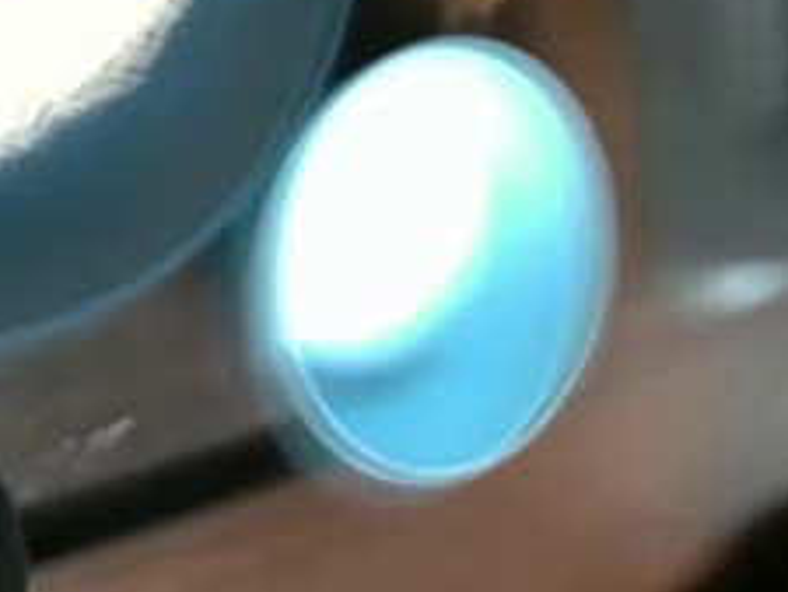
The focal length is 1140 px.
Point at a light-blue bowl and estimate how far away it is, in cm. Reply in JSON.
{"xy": [432, 246], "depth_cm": 35.8}
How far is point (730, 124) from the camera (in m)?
0.42
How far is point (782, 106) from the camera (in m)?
0.40
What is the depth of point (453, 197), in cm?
36.2
